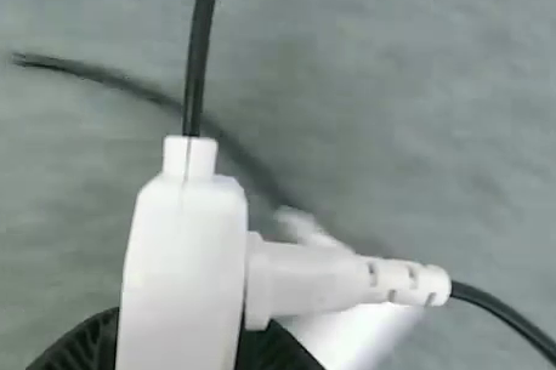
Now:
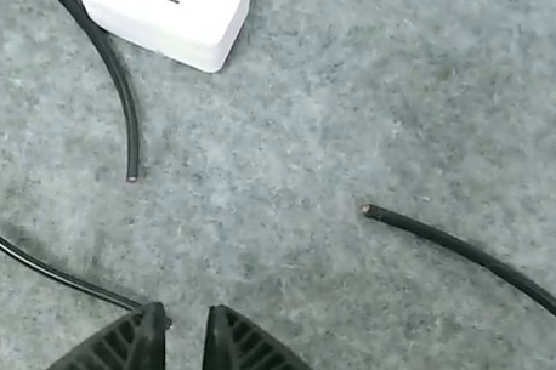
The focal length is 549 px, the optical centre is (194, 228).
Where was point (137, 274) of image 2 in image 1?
out of view
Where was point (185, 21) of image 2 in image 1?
out of view
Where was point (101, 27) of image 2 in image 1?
out of view
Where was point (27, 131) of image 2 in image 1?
out of view
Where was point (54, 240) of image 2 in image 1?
out of view
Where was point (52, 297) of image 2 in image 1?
out of view
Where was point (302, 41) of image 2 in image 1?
out of view
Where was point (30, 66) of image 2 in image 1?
out of view
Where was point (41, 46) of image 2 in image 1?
out of view
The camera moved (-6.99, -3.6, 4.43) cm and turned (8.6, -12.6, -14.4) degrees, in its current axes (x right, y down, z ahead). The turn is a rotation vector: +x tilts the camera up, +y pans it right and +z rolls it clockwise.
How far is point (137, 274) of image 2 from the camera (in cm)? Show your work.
Same point in image 1: out of view, so can't triangulate
Depth ≈ 17.4 cm
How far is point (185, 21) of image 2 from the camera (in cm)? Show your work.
Same point in image 1: out of view, so can't triangulate
Depth ≈ 16.7 cm
